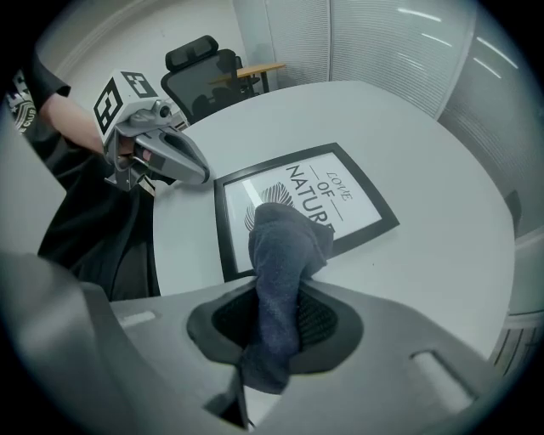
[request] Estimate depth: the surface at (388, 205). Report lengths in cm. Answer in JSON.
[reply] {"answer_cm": 13.3}
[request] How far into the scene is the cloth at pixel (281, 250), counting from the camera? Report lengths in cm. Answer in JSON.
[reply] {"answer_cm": 9.4}
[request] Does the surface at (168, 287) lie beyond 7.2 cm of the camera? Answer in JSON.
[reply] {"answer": true}
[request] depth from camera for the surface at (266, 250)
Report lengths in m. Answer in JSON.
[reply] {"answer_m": 0.096}
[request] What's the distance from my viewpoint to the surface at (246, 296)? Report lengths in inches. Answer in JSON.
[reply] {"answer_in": 2.9}
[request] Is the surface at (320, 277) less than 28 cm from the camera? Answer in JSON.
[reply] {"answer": true}
